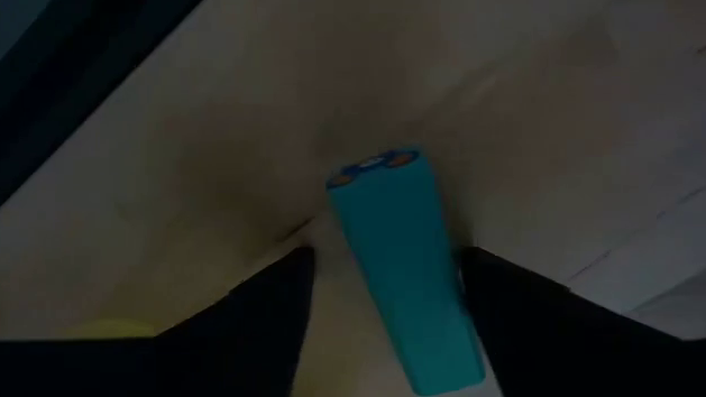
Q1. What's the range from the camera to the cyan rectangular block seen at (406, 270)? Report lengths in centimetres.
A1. 8.7 centimetres

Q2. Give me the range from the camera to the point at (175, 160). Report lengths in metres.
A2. 0.089 metres

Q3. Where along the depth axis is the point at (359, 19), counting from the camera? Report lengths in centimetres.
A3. 7.8 centimetres

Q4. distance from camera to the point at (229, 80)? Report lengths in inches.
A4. 3.2 inches

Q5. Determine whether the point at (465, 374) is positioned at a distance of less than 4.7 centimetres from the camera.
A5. No

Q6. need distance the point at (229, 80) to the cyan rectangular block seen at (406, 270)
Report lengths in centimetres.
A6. 6.0 centimetres

